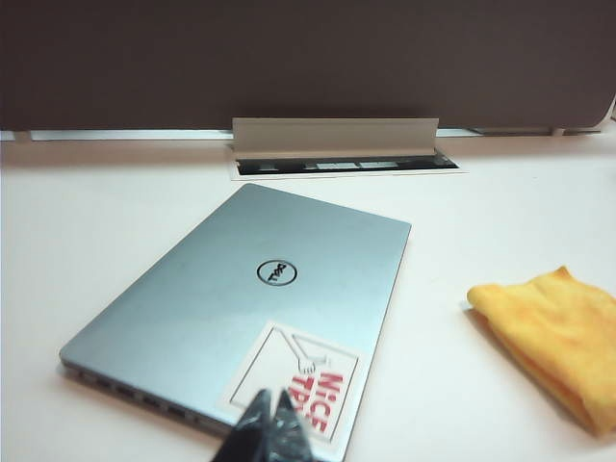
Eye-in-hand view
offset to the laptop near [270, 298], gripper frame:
left: 1.4 inches, down: 6.8 inches, forward: 10.3 inches
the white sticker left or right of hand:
right
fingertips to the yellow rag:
16.1 inches
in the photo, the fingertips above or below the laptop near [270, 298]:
below
